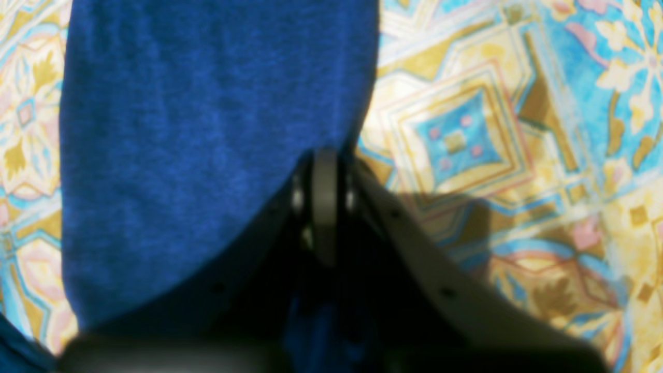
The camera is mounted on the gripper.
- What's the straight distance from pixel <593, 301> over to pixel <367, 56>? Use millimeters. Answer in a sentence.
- The distance from pixel <593, 301> to pixel <367, 56> is 132 millimeters.
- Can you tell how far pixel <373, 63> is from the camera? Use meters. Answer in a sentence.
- Seen from the camera, pixel <373, 63> lies at a depth of 0.115 meters.
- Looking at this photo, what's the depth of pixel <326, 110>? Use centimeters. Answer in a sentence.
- Seen from the camera, pixel <326, 110> lies at a depth of 11.8 centimeters.
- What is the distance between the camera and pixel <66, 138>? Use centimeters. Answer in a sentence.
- The camera sees pixel <66, 138> at a depth of 12.8 centimeters.
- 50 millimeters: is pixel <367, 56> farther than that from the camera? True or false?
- True.
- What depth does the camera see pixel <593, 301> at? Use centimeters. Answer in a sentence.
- Pixel <593, 301> appears at a camera distance of 11.0 centimeters.
